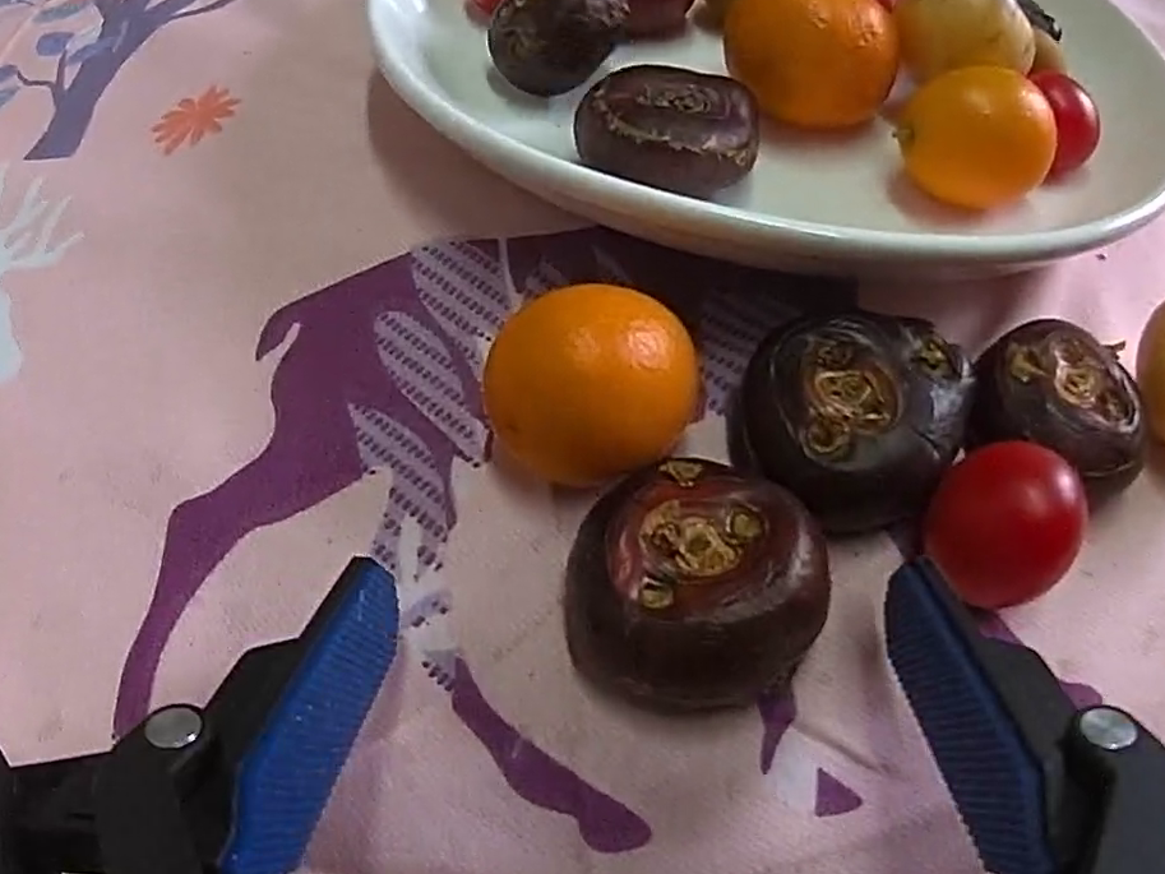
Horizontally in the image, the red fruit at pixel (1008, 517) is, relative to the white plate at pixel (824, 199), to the right.
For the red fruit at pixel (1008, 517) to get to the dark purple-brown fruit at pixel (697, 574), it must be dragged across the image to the left.
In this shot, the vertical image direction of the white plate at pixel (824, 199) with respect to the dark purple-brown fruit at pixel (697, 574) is up.
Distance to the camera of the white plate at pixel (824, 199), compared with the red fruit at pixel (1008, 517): farther.
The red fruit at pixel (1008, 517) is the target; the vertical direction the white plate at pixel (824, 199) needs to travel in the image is down.
